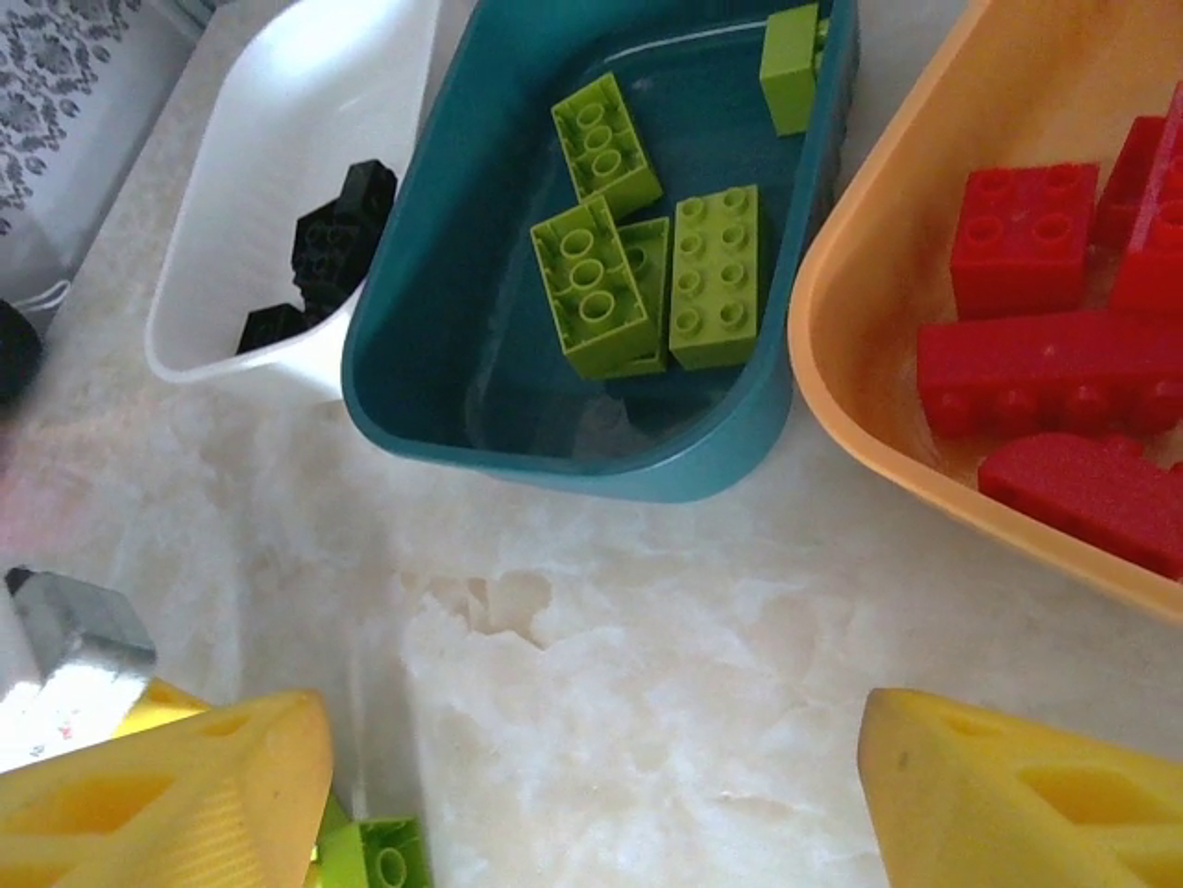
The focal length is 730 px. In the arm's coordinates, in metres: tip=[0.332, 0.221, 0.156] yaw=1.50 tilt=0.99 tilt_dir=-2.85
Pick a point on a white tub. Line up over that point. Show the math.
White tub: at (231, 176)
Spot straight below the gripper: (833, 766)
Gap right in the picture ~ -0.274 m
Gap up in the picture ~ 0.308 m
Picture right, in the arm's axes = (cos(yaw), sin(yaw)) = (cos(1.50), sin(1.50)) = (0.071, 0.997)
Picture up, in the arm's axes = (-sin(yaw), cos(yaw)) = (-0.997, 0.071)
Move = gap right * picture right + gap up * picture up = -0.274 * (0.071, 0.997) + 0.308 * (-0.997, 0.071) = (-0.327, -0.251) m
Goal = tip + move = (0.332, 0.221) + (-0.327, -0.251) = (0.005, -0.030) m
Distance to move = sqrt((-0.327)**2 + (-0.251)**2) = 0.412 m
Lined up to begin with (within 0.02 m)? 0.412 >= 0.02, so no
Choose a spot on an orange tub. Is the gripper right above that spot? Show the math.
Orange tub: at (869, 361)
Spot straight below the gripper: (833, 766)
Gap right in the picture ~ 0.032 m
Gap up in the picture ~ 0.115 m
Picture right, in the arm's axes = (cos(yaw), sin(yaw)) = (cos(1.50), sin(1.50)) = (0.071, 0.997)
Picture up, in the arm's axes = (-sin(yaw), cos(yaw)) = (-0.997, 0.071)
Move = gap right * picture right + gap up * picture up = 0.032 * (0.071, 0.997) + 0.115 * (-0.997, 0.071) = (-0.112, 0.040) m
Goal = tip + move = (0.332, 0.221) + (-0.112, 0.040) = (0.220, 0.261) m
Distance to move = sqrt((-0.112)**2 + 0.040**2) = 0.119 m
Lined up (within 0.02 m)? 0.119 >= 0.02, so no
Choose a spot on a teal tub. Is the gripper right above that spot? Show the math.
Teal tub: at (538, 431)
Spot straight below the gripper: (833, 766)
Gap right in the picture ~ -0.096 m
Gap up in the picture ~ 0.127 m
Picture right, in the arm's axes = (cos(yaw), sin(yaw)) = (cos(1.50), sin(1.50)) = (0.071, 0.997)
Picture up, in the arm's axes = (-sin(yaw), cos(yaw)) = (-0.997, 0.071)
Move = gap right * picture right + gap up * picture up = -0.096 * (0.071, 0.997) + 0.127 * (-0.997, 0.071) = (-0.133, -0.087) m
Goal = tip + move = (0.332, 0.221) + (-0.133, -0.087) = (0.199, 0.134) m
Distance to move = sqrt((-0.133)**2 + (-0.087)**2) = 0.159 m
Lined up (within 0.02 m)? 0.159 >= 0.02, so no
